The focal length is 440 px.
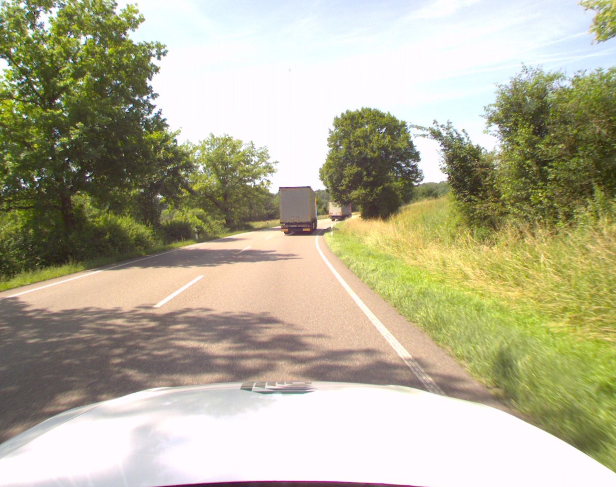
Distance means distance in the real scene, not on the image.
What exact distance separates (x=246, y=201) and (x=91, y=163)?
132ft

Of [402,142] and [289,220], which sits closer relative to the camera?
[289,220]

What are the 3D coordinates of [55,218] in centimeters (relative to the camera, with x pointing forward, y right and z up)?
(1654, -1012, 99)

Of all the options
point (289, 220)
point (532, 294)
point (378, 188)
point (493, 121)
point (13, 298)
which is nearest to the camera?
point (532, 294)

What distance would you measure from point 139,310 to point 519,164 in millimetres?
10188

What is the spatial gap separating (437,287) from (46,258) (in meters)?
13.4

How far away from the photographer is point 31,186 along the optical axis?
16.4 m

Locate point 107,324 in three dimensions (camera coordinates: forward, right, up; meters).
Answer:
(6.33, -3.00, -1.18)

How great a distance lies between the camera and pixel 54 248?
1520 cm

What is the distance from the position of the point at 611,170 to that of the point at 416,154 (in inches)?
1382

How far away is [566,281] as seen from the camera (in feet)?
21.3

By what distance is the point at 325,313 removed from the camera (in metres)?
7.06

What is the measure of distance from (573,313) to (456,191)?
32.5 ft

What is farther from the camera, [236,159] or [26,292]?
[236,159]

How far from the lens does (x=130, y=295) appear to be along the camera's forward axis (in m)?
8.82

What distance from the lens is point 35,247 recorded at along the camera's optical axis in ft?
48.4

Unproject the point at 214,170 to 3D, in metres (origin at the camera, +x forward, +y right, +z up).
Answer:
(51.49, -11.46, 8.73)

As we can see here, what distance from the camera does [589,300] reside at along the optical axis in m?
6.43

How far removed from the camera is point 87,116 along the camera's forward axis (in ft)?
48.9

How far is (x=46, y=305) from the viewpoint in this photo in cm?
782

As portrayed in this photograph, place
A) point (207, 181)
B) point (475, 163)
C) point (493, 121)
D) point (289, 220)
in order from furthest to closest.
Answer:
point (207, 181)
point (289, 220)
point (475, 163)
point (493, 121)

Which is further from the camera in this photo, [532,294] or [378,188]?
[378,188]

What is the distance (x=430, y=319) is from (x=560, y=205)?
7342mm
